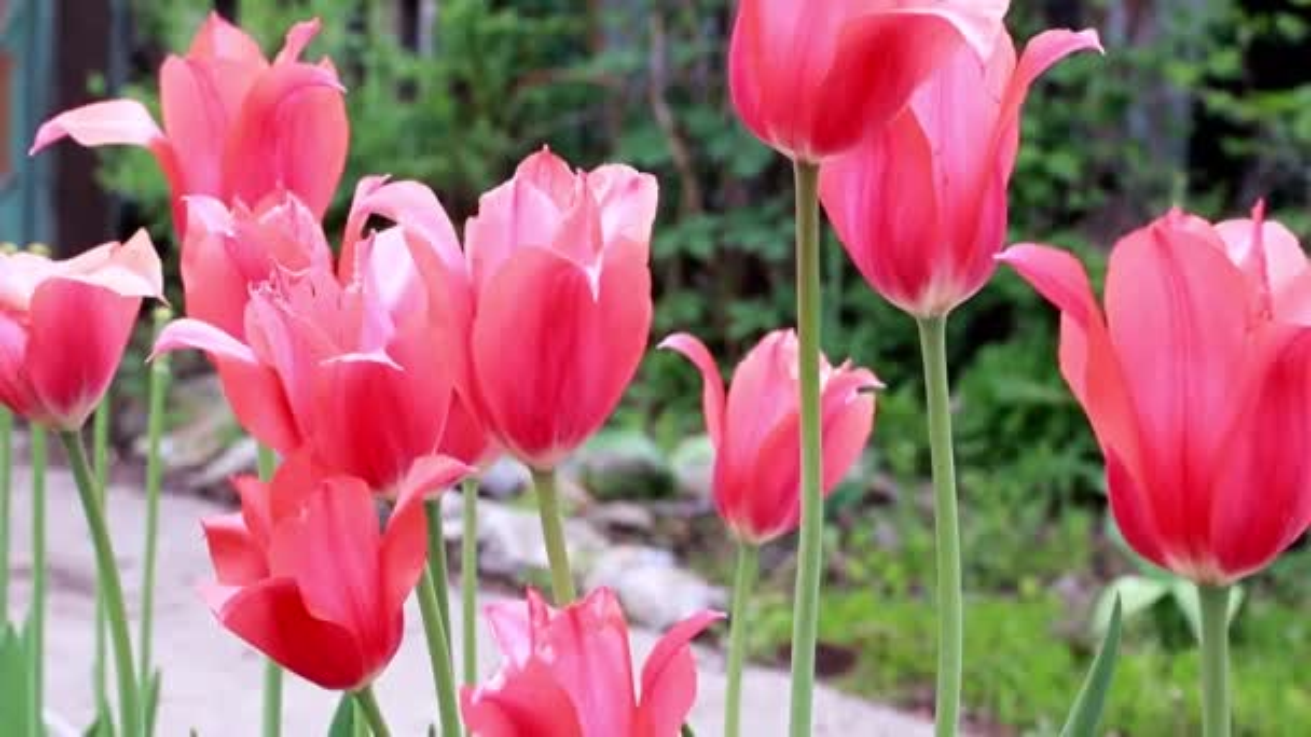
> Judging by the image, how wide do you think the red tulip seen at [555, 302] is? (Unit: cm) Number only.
5.4
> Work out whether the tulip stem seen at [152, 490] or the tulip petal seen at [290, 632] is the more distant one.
tulip stem
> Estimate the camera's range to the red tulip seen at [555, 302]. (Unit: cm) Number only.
76.4
